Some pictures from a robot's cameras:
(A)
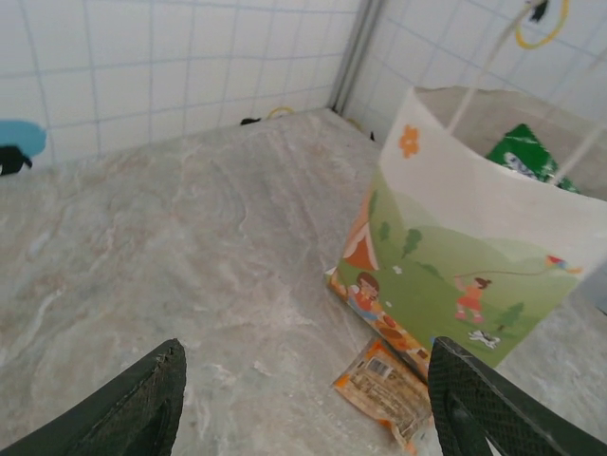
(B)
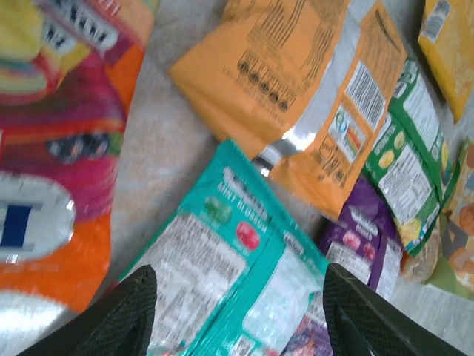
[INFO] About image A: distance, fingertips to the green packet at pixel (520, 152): 31 centimetres
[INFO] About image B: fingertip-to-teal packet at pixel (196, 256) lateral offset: left by 2 centimetres
